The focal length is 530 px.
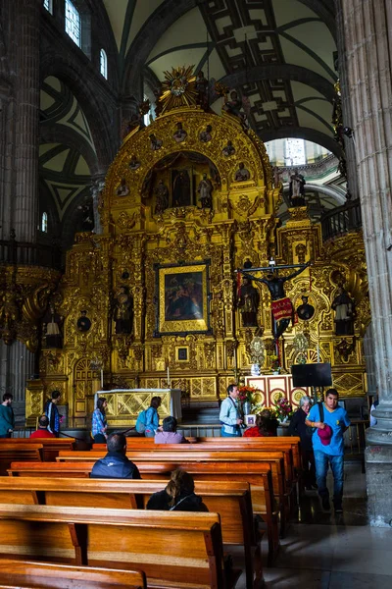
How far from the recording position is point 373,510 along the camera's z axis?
5.70 m

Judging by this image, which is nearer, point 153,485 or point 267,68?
point 153,485

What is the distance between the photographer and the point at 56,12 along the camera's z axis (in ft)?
63.5

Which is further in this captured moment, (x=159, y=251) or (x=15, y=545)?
(x=159, y=251)

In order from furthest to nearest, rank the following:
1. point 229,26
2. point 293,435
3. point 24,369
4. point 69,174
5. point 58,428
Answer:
point 69,174, point 229,26, point 24,369, point 58,428, point 293,435

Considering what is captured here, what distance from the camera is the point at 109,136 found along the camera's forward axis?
72.2ft

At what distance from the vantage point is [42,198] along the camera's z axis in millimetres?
28734

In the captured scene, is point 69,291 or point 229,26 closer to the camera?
point 69,291

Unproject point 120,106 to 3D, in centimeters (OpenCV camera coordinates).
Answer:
(-325, -802, 2266)

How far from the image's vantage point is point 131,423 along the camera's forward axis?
13211 millimetres

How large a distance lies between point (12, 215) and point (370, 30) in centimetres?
1157

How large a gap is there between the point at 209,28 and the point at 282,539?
23.6 m

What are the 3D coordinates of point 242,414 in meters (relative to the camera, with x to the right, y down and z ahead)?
(0.90, 2.33, 10.30)

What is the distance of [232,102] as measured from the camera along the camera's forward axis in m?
16.7

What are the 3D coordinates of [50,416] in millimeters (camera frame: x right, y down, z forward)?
(-2837, 2379, 10336)

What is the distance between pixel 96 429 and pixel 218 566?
23.5ft

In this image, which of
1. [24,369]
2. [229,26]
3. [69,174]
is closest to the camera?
[24,369]

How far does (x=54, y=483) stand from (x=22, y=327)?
482 inches

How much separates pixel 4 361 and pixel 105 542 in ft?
42.3

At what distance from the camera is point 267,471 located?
4449mm

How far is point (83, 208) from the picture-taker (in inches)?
736

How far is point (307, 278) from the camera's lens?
48.7 ft

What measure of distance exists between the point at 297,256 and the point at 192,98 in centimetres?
636
